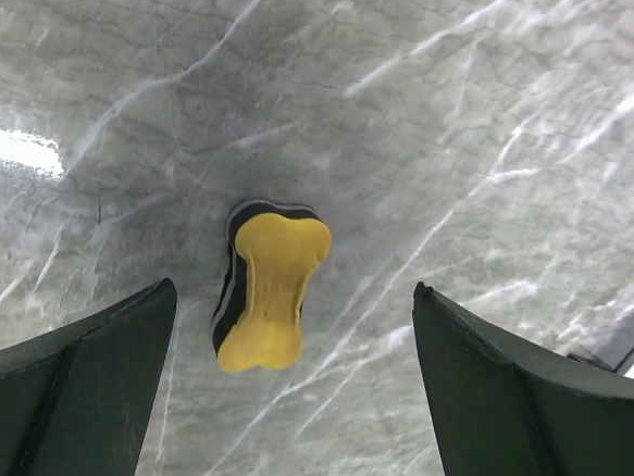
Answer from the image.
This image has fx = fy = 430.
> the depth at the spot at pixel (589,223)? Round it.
9 inches or so.
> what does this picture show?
a gripper's two dark fingers above a grey marbled surface with a small yellow and black bone-shaped object on it.
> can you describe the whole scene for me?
a small bone-shaped object with a yellow top and black sides lies on a shiny grey surface with white marble-like veins. two dark gripper fingers reach in from the bottom left and bottom right. there's a bright reflection at the left edge and part of a dark grey object at the right edge.
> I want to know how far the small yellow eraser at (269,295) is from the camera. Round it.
Roughly 6 inches from the viewpoint.
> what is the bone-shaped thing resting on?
a grey marbled surface
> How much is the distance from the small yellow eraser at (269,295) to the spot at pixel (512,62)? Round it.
It's about 5 inches.
